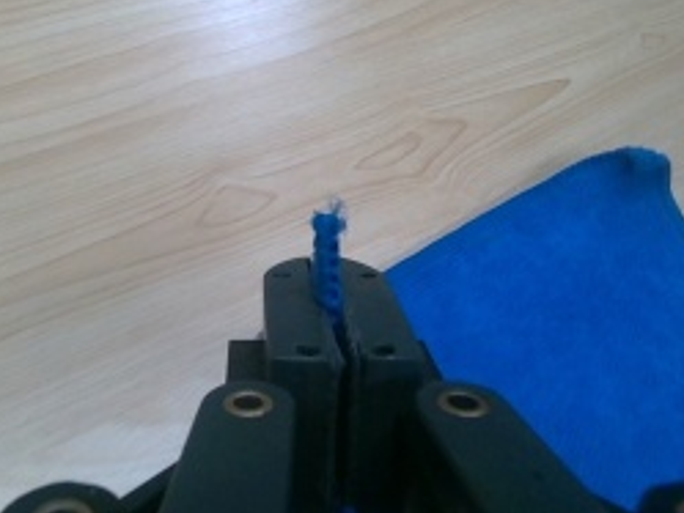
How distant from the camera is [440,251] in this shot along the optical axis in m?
0.23

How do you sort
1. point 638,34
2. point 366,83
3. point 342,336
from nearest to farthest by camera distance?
1. point 342,336
2. point 366,83
3. point 638,34

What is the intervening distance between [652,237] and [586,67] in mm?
106

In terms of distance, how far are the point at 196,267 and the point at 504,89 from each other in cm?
17.5

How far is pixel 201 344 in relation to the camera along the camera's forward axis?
7.24 inches

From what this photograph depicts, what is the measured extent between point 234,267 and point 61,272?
0.187 feet

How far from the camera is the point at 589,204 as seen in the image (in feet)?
0.84

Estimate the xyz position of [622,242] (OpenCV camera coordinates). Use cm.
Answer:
(10.9, -0.5, 25.3)

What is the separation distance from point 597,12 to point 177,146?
253 millimetres

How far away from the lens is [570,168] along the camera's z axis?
26.0 cm

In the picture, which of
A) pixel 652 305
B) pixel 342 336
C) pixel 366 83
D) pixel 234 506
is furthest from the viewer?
pixel 366 83

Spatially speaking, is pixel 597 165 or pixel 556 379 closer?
pixel 556 379

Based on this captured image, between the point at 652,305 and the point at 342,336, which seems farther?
the point at 652,305

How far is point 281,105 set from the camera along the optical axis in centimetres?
24.7

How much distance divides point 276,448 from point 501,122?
24.2 cm

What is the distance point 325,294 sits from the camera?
0.10 m

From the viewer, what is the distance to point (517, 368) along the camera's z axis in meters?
0.21

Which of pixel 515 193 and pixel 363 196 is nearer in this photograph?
pixel 363 196

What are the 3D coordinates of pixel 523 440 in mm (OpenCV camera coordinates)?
(20, 21, 69)

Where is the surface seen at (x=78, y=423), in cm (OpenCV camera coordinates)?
(-7.6, 4.8, 16.1)

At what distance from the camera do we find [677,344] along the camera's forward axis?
0.776 ft

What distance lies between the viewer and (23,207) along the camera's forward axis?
19.0 centimetres

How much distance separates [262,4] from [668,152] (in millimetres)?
201
